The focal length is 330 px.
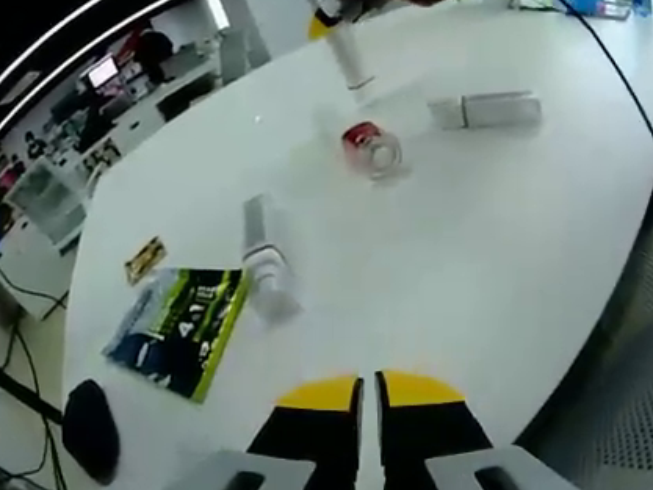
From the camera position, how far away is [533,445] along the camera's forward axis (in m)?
0.115

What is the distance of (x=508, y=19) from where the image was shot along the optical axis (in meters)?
0.606

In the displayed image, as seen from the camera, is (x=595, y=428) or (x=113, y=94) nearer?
(x=595, y=428)

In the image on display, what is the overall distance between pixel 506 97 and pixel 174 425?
1.326 ft

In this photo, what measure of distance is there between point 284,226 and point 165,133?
779 millimetres

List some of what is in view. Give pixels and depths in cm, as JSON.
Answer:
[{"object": "green leaflet", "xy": [180, 327], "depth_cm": 25.5}, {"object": "small gold sachet", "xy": [144, 259], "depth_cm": 37.0}, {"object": "red-capped jar", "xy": [371, 147], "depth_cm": 28.8}, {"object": "white bottle", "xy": [486, 110], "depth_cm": 28.5}, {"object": "white table", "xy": [522, 237], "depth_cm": 19.7}]

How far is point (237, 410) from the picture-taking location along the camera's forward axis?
7.50 inches

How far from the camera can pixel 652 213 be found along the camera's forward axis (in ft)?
0.514

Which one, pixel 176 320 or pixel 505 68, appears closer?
pixel 176 320

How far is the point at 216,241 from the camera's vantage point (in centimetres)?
33.0

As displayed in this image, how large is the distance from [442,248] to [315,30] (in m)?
0.306

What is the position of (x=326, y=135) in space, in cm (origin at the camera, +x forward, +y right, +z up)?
(41.2, -0.2, 14.0)

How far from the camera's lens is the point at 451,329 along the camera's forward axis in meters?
0.177

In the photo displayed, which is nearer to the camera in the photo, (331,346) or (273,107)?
(331,346)

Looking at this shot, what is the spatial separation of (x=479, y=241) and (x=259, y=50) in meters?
2.987

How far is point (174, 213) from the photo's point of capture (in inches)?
16.69

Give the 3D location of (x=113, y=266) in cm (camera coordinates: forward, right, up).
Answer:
(39.7, -30.1, -3.6)

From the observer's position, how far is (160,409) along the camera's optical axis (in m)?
0.210
